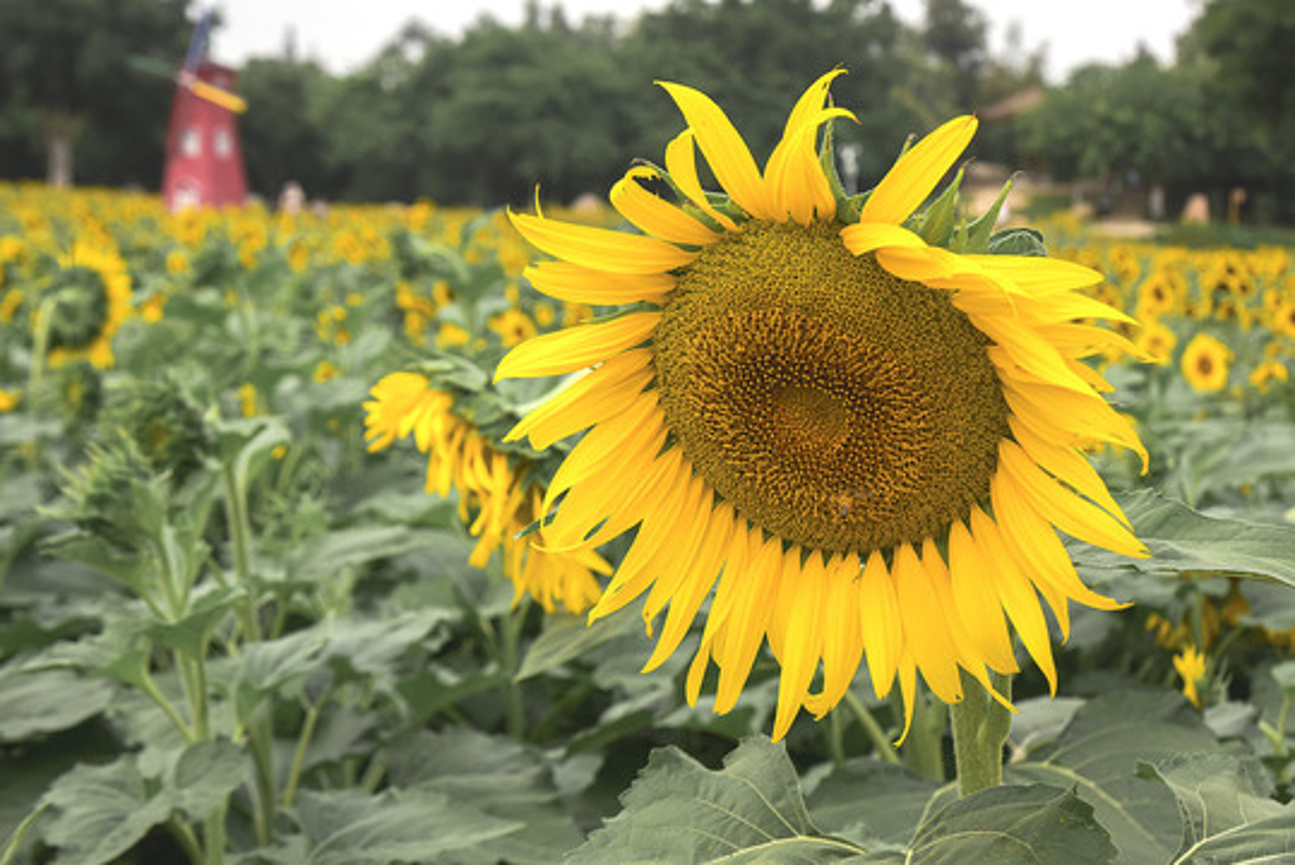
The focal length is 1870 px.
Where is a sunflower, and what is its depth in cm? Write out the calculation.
Position in the image: (820, 421)
Edges: (517, 215), (1065, 633)
Size in pixels = √((1065 - 517)² + (633 - 215)²) = 689 px
True size ≈ 29.0 cm
Depth = focal length × true size / size in pixels = 1870 × 29.0 / 689 = 78.7 cm
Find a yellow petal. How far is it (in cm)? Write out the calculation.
Position in the image: (601, 246)
Edges: (512, 224), (690, 263)
Size in pixels = √((690 - 512)² + (263 - 224)²) = 182 px
True size ≈ 7.7 cm
Depth = focal length × true size / size in pixels = 1870 × 7.7 / 182 = 79.1 cm
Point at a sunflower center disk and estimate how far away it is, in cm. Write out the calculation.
Position in the image: (827, 390)
Edges: (678, 284), (981, 500)
Size in pixels = √((981 - 678)² + (500 - 284)²) = 372 px
True size ≈ 15.7 cm
Depth = focal length × true size / size in pixels = 1870 × 15.7 / 372 = 78.9 cm
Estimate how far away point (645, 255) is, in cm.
79.1
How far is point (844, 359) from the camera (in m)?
0.78
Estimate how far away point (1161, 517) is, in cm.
76.7
